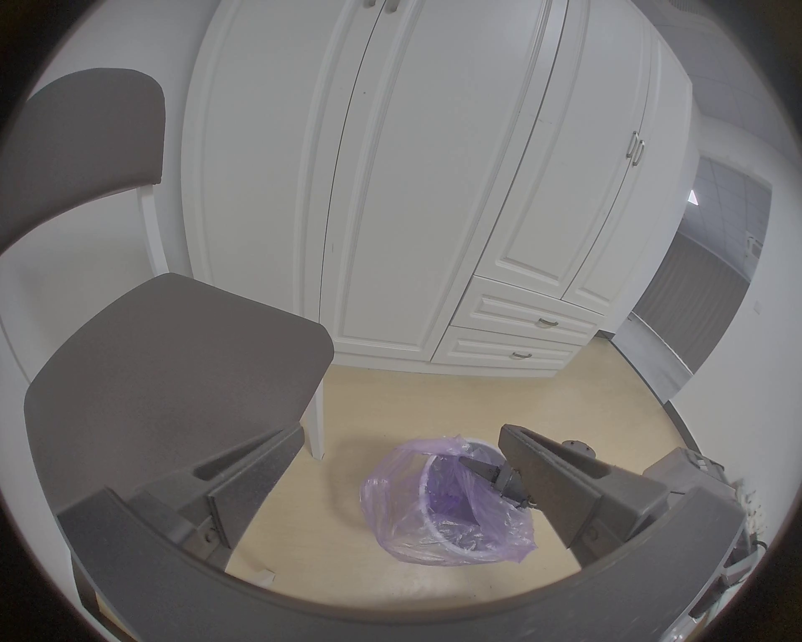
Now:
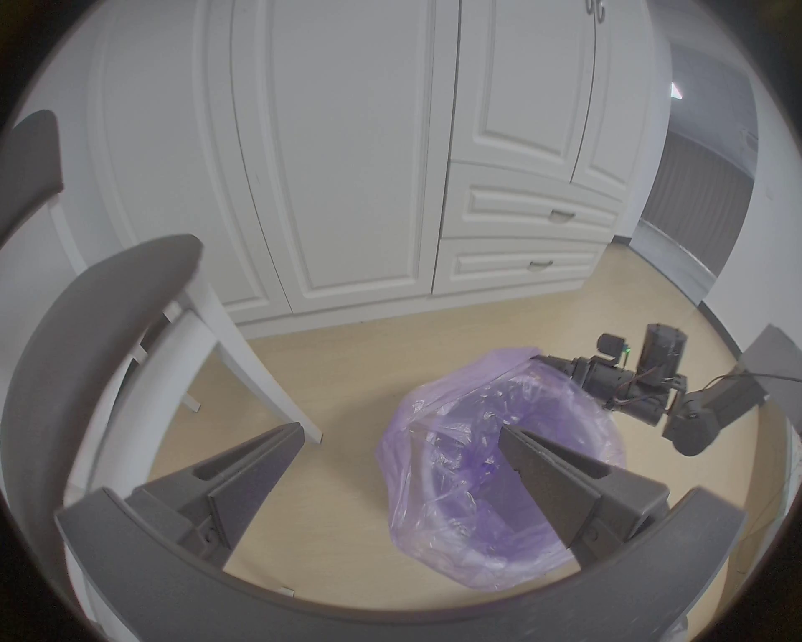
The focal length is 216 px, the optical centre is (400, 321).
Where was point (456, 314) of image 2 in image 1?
[444, 380]
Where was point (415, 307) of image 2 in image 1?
[414, 368]
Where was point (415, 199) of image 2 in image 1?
[440, 295]
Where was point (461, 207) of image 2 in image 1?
[471, 307]
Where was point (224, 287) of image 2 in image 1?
hidden
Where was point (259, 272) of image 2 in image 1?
[305, 312]
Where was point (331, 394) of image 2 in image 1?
[335, 423]
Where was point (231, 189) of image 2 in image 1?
[308, 246]
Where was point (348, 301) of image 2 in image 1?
[365, 352]
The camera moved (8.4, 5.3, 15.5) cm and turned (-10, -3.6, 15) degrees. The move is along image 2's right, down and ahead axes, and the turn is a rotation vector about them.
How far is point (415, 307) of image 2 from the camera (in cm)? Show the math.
Same point in image 1: (414, 368)
Lens distortion: small
Without the rotation = (414, 368) rotated by (10, 3.6, -15) degrees = (434, 323)
Disparity in x = 434 - 415 = 19 px
Pixels from centre = 434 - 400 = 34 px
Depth = (focal length * move right - pixels from centre * move ahead) / disparity = (216 * 8.4 - 34 * 15.5) / 19 = (1814.4 - 527) / 19 = 1287.4 / 19 = 67.8 cm
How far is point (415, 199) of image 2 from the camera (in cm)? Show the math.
Same point in image 1: (440, 295)
Lens distortion: too large to triangulate
Estimated depth: about 42.9 cm
